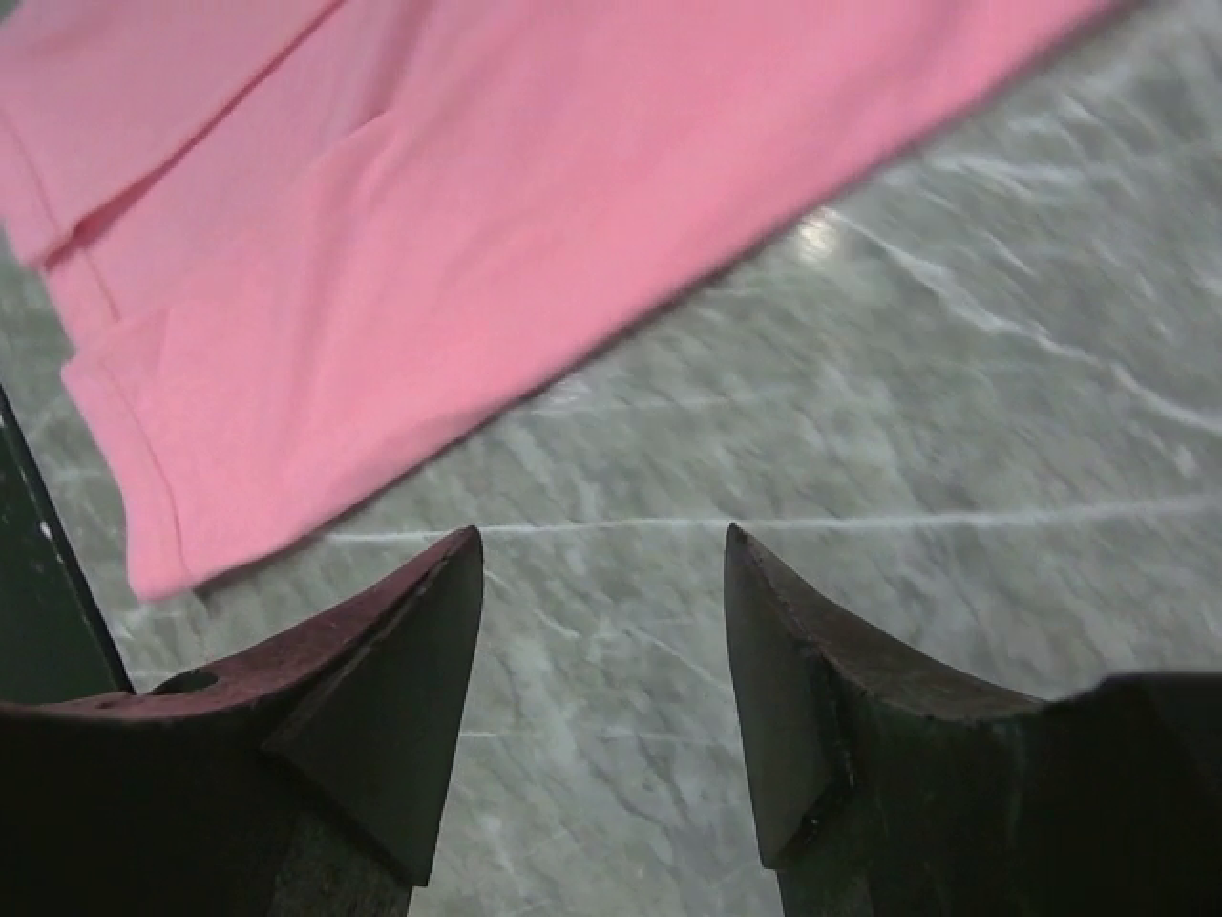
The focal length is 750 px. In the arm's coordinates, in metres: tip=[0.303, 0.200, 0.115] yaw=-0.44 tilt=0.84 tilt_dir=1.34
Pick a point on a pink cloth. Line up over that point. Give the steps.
Pink cloth: at (325, 228)
Going straight down, the gripper lands at: (686, 492)
Offset right in the image ~ -0.132 m
Offset up in the image ~ 0.094 m
Image right, in the arm's axes = (cos(yaw), sin(yaw)) = (cos(-0.44), sin(-0.44)) = (0.905, -0.426)
Image up, in the arm's axes = (-sin(yaw), cos(yaw)) = (0.426, 0.905)
Move = offset right * image right + offset up * image up = -0.132 * (0.905, -0.426) + 0.094 * (0.426, 0.905) = (-0.079, 0.141) m
Goal = tip + move = (0.303, 0.200) + (-0.079, 0.141) = (0.224, 0.341) m
Length of the move = sqrt((-0.079)**2 + 0.141**2) = 0.162 m
Lined up before the move (within 0.02 m)? 0.162 >= 0.02, so no
